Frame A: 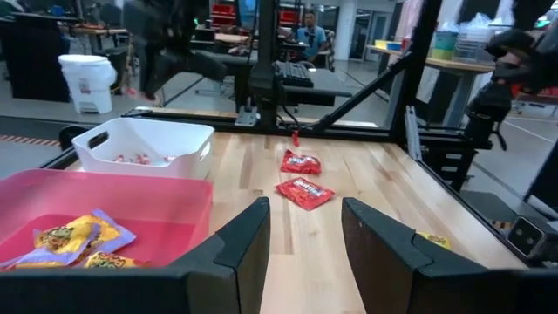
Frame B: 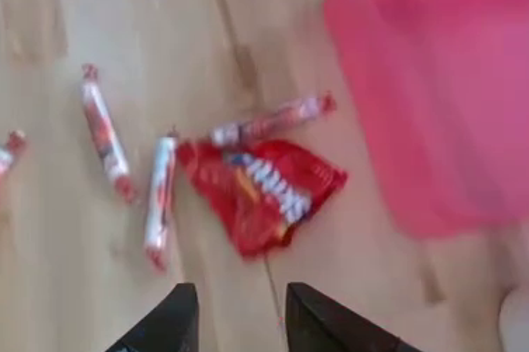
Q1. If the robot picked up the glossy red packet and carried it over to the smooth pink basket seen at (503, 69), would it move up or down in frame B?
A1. up

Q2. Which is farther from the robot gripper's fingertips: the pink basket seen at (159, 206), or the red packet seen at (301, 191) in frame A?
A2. the red packet

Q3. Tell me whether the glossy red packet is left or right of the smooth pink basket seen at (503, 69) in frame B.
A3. left

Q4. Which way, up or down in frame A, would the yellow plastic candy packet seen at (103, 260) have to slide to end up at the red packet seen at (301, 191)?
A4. up

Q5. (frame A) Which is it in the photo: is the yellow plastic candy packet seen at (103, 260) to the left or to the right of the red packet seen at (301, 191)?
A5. left

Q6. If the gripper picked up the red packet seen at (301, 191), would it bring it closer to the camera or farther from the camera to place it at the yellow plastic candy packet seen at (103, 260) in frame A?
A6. closer

